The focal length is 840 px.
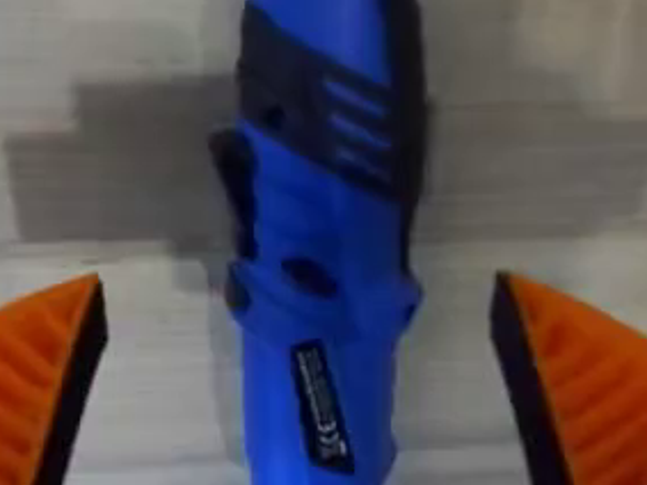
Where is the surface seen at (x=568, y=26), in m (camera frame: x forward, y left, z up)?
(0.233, -0.066, 0.059)

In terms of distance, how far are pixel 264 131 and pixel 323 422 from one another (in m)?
0.09

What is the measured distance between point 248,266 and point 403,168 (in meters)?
0.05

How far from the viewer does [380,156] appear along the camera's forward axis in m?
0.21

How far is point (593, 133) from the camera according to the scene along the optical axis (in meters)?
0.25

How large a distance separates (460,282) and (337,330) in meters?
0.06

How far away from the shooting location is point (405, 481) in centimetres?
31.5

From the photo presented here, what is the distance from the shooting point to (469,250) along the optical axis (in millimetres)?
266

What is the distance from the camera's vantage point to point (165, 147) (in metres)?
0.24

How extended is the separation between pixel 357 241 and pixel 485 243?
66 millimetres

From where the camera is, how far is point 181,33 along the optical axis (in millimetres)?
221

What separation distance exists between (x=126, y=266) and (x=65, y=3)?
79mm

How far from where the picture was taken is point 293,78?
195 millimetres

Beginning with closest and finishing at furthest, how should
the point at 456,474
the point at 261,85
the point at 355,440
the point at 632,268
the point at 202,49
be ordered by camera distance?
the point at 261,85
the point at 202,49
the point at 355,440
the point at 632,268
the point at 456,474

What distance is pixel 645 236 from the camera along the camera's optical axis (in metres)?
0.27

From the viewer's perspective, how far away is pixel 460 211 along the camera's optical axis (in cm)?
25.8

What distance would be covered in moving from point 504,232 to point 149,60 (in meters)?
0.12

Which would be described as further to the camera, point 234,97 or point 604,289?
point 604,289

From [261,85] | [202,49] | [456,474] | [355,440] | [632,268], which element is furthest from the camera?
[456,474]

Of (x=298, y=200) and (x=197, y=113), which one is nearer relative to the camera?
(x=298, y=200)

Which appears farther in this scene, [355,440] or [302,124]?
[355,440]

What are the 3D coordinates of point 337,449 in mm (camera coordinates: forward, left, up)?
(242, -4, -61)

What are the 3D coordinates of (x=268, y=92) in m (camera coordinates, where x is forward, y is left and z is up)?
(0.198, 0.013, 0.035)
